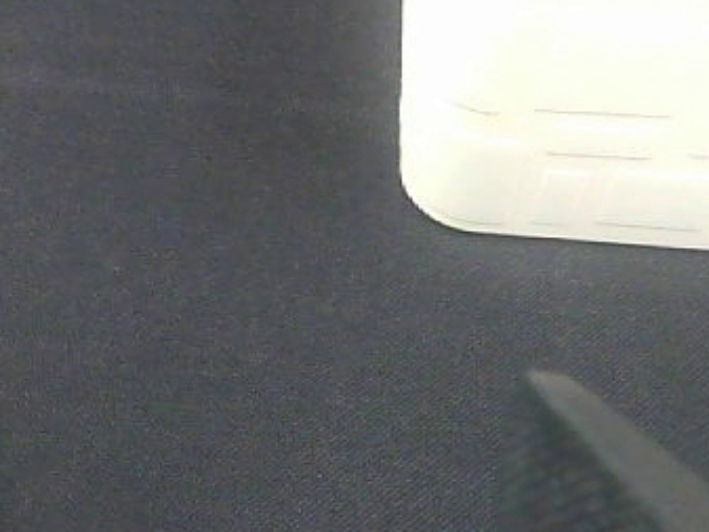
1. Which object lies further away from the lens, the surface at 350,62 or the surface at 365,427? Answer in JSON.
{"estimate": "surface at 350,62"}
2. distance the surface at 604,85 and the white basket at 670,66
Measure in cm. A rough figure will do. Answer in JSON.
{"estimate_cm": 2}
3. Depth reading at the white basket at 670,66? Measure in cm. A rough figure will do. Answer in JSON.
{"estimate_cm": 35}
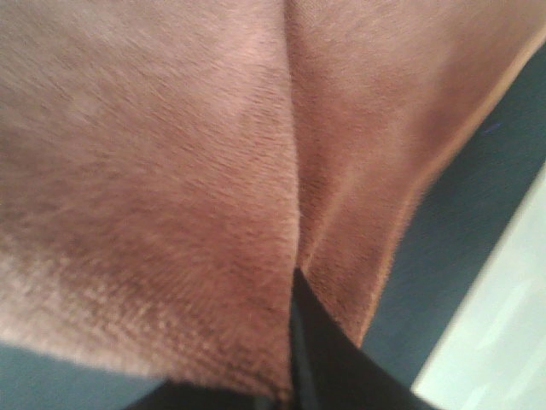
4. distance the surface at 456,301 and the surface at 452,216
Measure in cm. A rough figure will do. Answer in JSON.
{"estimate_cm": 5}
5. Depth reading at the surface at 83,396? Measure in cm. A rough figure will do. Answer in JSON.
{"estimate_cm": 27}
